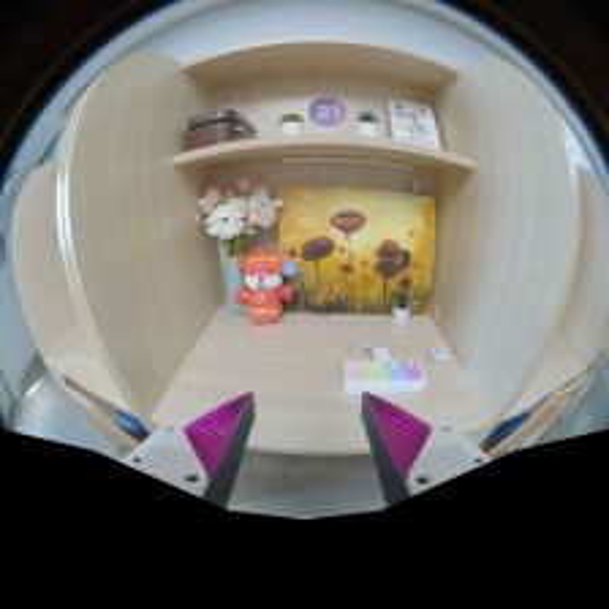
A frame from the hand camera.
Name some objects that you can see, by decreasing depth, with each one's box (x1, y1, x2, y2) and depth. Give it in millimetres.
sunflower painting: [280, 188, 435, 315], 702 mm
blue vase: [226, 258, 245, 318], 701 mm
red plush toy: [234, 247, 294, 326], 696 mm
small potted plant: [392, 285, 411, 324], 696 mm
pink and white flower: [247, 207, 266, 234], 631 mm
pink and white flower: [237, 177, 253, 196], 605 mm
pink and white flower: [196, 196, 215, 215], 604 mm
pink and white flower: [204, 188, 220, 207], 587 mm
purple round sign: [310, 98, 345, 128], 563 mm
white framed print: [389, 101, 440, 150], 504 mm
white pill organizer: [345, 359, 427, 394], 486 mm
small potted plant: [280, 114, 304, 136], 463 mm
small potted plant: [356, 111, 378, 136], 445 mm
brown leather case: [188, 109, 256, 150], 412 mm

